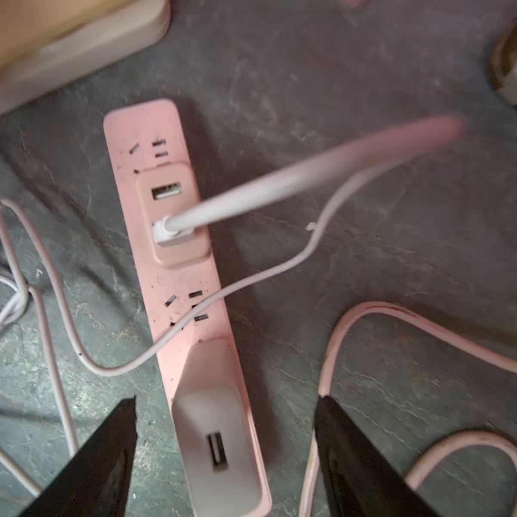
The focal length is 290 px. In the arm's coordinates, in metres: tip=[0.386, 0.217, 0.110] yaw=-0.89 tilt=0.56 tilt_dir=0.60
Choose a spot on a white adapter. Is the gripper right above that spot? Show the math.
White adapter: pixel (212, 447)
Spot straight below the gripper: (222, 406)
Error right in the image ≈ -0.003 m
Error up in the image ≈ -0.015 m
Image right, in the arm's axes = (cos(yaw), sin(yaw)) = (cos(-0.89), sin(-0.89)) = (0.629, -0.777)
Image up, in the arm's axes = (-sin(yaw), cos(yaw)) = (0.777, 0.629)
Move = error right × image right + error up × image up = -0.003 × (0.629, -0.777) + (-0.015) × (0.777, 0.629) = (-0.014, -0.007) m
New position = tip + move = (0.386, 0.217) + (-0.014, -0.007) = (0.372, 0.210) m
Distance to move = √((-0.014)² + (-0.007)²) = 0.016 m
Lined up (within 0.02 m)? 0.016 < 0.02, so yes
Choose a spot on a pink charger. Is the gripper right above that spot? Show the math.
Pink charger: pixel (185, 252)
Spot straight below the gripper: (222, 406)
Error right in the image ≈ -0.015 m
Error up in the image ≈ 0.053 m
Image right, in the arm's axes = (cos(yaw), sin(yaw)) = (cos(-0.89), sin(-0.89)) = (0.629, -0.777)
Image up, in the arm's axes = (-sin(yaw), cos(yaw)) = (0.777, 0.629)
Move = error right × image right + error up × image up = -0.015 × (0.629, -0.777) + 0.053 × (0.777, 0.629) = (0.032, 0.045) m
New position = tip + move = (0.386, 0.217) + (0.032, 0.045) = (0.418, 0.262) m
Distance to move = √(0.032² + 0.045²) = 0.055 m
Lined up (within 0.02 m)? 0.055 ≥ 0.02, so no
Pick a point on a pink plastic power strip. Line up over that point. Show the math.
Pink plastic power strip: pixel (154, 129)
Spot straight below the gripper: (222, 406)
Error right in the image ≈ -0.038 m
Error up in the image ≈ 0.123 m
Image right, in the arm's axes = (cos(yaw), sin(yaw)) = (cos(-0.89), sin(-0.89)) = (0.629, -0.777)
Image up, in the arm's axes = (-sin(yaw), cos(yaw)) = (0.777, 0.629)
Move = error right × image right + error up × image up = -0.038 × (0.629, -0.777) + 0.123 × (0.777, 0.629) = (0.072, 0.107) m
New position = tip + move = (0.386, 0.217) + (0.072, 0.107) = (0.458, 0.324) m
Distance to move = √(0.072² + 0.107²) = 0.129 m
Already lined up (within 0.02 m)? 0.129 ≥ 0.02, so no
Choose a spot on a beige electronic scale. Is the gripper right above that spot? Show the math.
Beige electronic scale: pixel (81, 49)
Spot straight below the gripper: (222, 406)
Error right in the image ≈ -0.084 m
Error up in the image ≈ 0.172 m
Image right, in the arm's axes = (cos(yaw), sin(yaw)) = (cos(-0.89), sin(-0.89)) = (0.629, -0.777)
Image up, in the arm's axes = (-sin(yaw), cos(yaw)) = (0.777, 0.629)
Move = error right × image right + error up × image up = -0.084 × (0.629, -0.777) + 0.172 × (0.777, 0.629) = (0.081, 0.173) m
New position = tip + move = (0.386, 0.217) + (0.081, 0.173) = (0.467, 0.390) m
Distance to move = √(0.081² + 0.173²) = 0.191 m
Lined up (within 0.02 m)? 0.191 ≥ 0.02, so no
